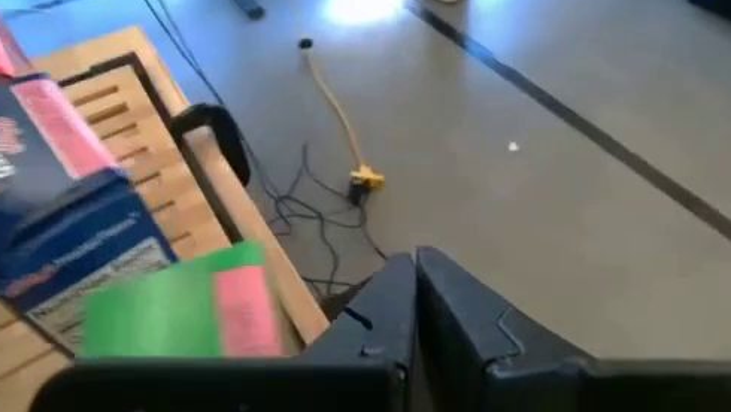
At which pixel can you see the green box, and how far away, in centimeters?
(182, 317), 10.7 centimeters

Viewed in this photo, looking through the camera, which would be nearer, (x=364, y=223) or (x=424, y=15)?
(x=364, y=223)

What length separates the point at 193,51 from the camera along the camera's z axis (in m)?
2.146

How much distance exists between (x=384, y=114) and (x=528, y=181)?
591mm

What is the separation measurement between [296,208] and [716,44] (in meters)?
1.942

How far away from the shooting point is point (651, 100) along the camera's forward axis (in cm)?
182.2

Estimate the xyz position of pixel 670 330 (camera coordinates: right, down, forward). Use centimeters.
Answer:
(79.8, 32.5, 126.5)

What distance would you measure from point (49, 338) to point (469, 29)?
7.490ft

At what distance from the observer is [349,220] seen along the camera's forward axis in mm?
1533

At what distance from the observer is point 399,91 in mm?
1915

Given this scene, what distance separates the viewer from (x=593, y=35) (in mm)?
2118

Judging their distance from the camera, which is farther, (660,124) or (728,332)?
(660,124)

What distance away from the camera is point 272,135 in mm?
1786

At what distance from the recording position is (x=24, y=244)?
0.121m

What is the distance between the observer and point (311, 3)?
2371 millimetres

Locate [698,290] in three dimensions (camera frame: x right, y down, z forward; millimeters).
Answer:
(923, 233, 1332)

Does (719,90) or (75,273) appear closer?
(75,273)

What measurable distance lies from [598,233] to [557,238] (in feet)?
0.429
